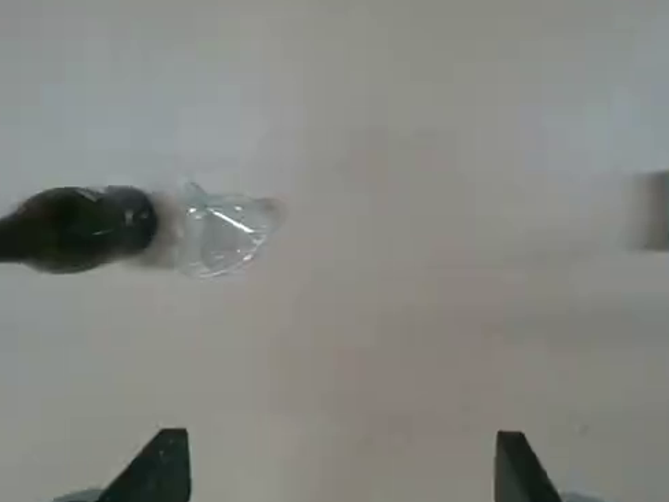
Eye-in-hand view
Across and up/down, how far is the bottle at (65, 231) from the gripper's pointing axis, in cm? 27.8 cm to the left, 4.2 cm up.
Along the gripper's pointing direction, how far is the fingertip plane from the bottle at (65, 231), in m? 0.327 m.
